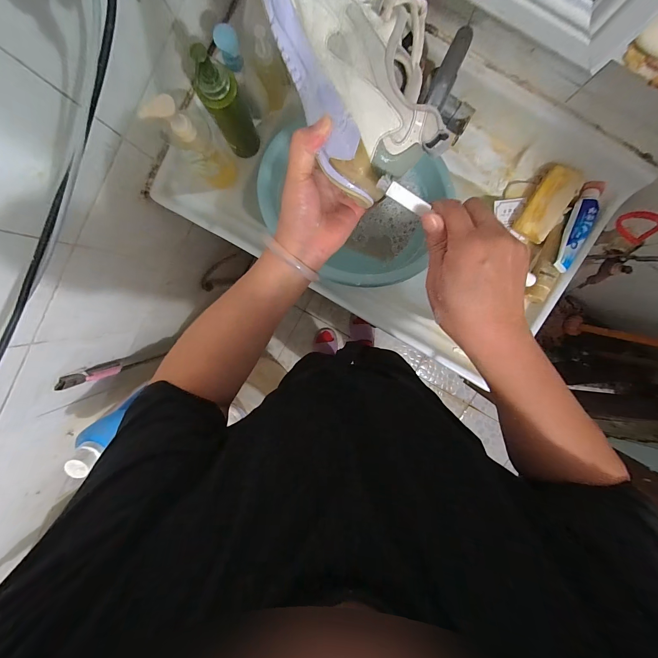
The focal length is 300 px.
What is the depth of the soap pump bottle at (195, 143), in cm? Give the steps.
Edge pixels: (149, 100), (235, 183)
True span ≈ 19.5 cm
Span in the image = √((235 - 149)² + (183 - 100)²) = 120 px
Depth = focal length · true span / span in the image = 300 · 19.5 / 120 = 48.8 cm
